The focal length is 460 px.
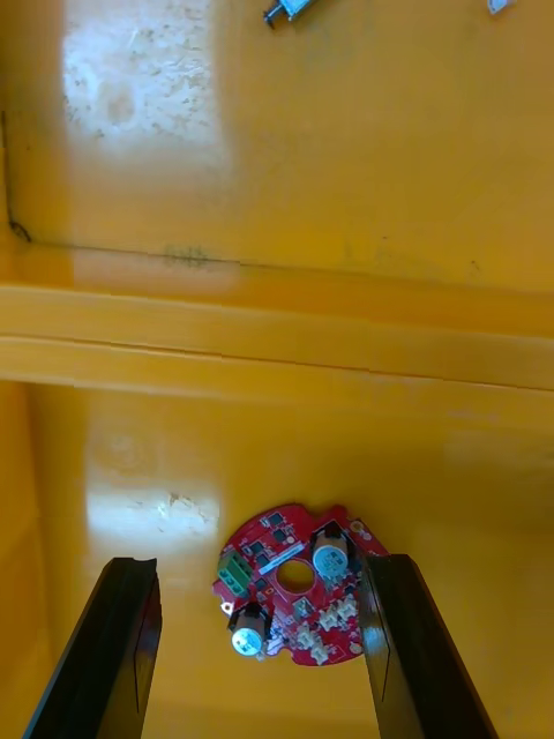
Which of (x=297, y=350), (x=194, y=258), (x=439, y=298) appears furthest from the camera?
(x=194, y=258)

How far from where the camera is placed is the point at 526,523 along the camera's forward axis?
0.728ft

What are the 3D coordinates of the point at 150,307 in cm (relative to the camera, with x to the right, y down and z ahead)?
(-3.3, -1.5, 13.1)

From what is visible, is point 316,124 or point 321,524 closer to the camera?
point 316,124

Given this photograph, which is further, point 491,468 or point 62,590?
point 62,590

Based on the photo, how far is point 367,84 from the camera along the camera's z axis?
0.547ft

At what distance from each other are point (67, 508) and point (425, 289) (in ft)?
0.67

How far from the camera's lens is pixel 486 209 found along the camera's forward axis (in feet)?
0.58

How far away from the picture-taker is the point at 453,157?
17.3 cm

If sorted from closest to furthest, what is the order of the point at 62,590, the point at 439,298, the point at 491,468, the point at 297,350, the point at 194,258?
the point at 297,350 < the point at 439,298 < the point at 194,258 < the point at 491,468 < the point at 62,590

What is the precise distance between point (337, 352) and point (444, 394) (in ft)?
0.11

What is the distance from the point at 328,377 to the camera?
0.13 metres

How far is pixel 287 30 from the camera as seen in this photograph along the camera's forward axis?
162 mm

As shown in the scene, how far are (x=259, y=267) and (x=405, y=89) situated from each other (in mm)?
86

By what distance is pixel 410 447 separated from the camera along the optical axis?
0.21 metres

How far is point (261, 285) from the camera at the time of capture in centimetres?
16.4

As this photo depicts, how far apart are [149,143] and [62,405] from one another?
0.12 m

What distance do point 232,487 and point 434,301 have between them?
130 millimetres

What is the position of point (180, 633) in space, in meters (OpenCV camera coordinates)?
(-0.049, 0.157, 0.257)

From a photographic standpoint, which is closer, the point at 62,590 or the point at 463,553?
the point at 463,553

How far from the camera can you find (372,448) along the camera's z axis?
21.3cm

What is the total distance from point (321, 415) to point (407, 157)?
0.11m

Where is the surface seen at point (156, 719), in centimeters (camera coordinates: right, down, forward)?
(-6.9, 22.7, 28.1)
